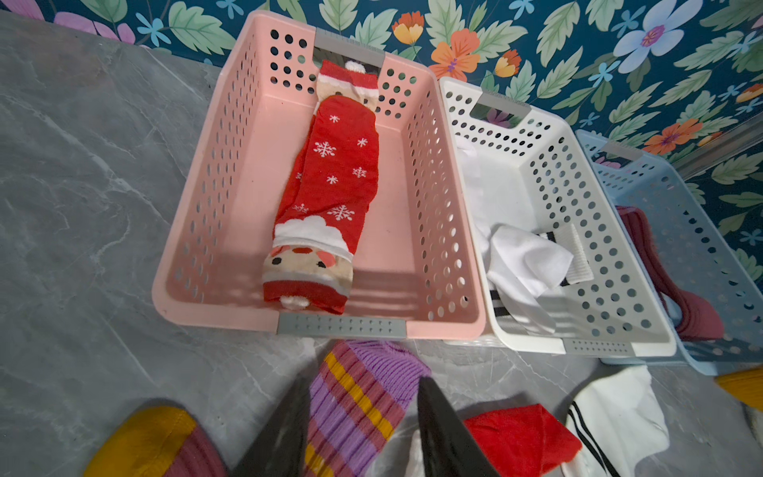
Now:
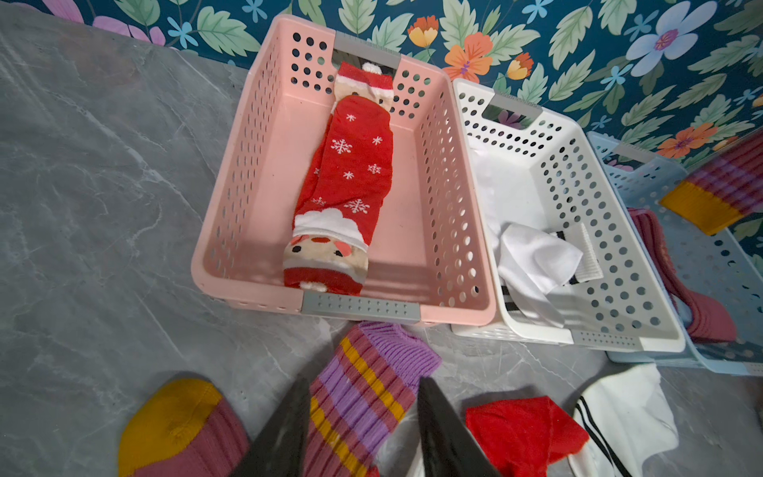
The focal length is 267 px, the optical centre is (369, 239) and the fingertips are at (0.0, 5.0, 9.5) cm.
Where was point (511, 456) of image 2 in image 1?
[504, 470]
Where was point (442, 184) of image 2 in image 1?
[429, 187]
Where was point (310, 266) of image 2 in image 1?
[291, 279]
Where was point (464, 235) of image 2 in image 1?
[453, 241]
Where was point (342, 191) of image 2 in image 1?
[325, 197]
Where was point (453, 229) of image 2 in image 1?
[441, 235]
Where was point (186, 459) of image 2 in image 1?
out of view
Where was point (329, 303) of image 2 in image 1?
[307, 325]
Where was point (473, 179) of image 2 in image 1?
[460, 182]
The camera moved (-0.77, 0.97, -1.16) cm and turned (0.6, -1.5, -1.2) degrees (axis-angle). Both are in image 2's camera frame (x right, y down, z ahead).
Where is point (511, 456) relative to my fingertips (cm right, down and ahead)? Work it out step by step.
In image 1: (504, 470)
Lens distortion: small
With the camera's turn undone = (504, 470) rotated by (-0.6, 1.5, 1.2) degrees = (509, 481)
Parallax in y = 481 - 456 = 25 px
Pixels from centre = 481 - 239 = 242 px
Depth = (focal length * move down - pixels from centre * move ahead) / parallax = (267 * 0.97 - 242 * (-1.16)) / 25 = (258.99 - (-280.72)) / 25 = 539.71 / 25 = 21.6 cm
Right of the camera ~ 11.6 cm
Down from the camera ~ 16.5 cm
From the fingertips = (right, down, depth) - fingertips = (11.6, 16.5, 21.6) - (0.0, 5.0, 9.5) = (11.6, 11.5, 12.1) cm
If I closed now, would that point be between the fingertips? no
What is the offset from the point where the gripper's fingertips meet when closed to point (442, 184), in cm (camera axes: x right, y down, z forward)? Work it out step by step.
In image 1: (429, 187)
Lens distortion: small
With the camera's turn undone = (429, 187) rotated by (-0.6, 1.5, 1.2) degrees = (437, 191)
Parallax in y = 191 - 184 = 7 px, too small to triangulate
Estimated depth ~ 30.1 cm
Right of the camera ~ 8.3 cm
Down from the camera ~ -5.9 cm
From the fingertips = (right, down, depth) - fingertips = (8.3, -5.9, 30.1) - (0.0, 5.0, 9.5) = (8.3, -10.9, 20.6) cm
If I closed now, would that point be between the fingertips? no
